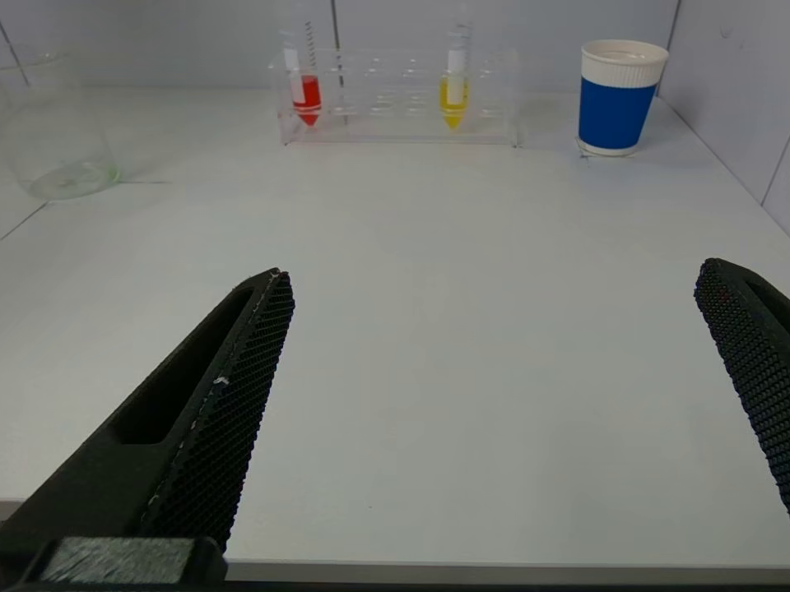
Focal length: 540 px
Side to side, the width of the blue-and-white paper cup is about 6cm.
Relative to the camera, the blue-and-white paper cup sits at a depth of 46cm.
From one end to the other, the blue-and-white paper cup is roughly 11cm.
